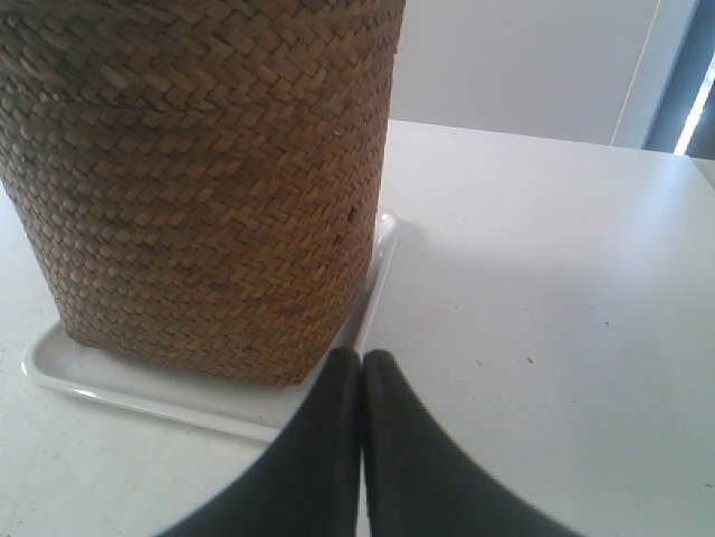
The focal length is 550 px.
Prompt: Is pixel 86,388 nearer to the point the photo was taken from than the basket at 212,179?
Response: No.

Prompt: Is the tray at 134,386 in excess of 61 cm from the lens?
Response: No.

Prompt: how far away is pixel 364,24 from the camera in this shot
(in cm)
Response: 24.0

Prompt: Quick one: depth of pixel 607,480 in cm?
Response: 29.1

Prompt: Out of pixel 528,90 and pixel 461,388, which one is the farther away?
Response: pixel 528,90

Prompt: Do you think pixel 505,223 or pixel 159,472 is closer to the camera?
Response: pixel 159,472

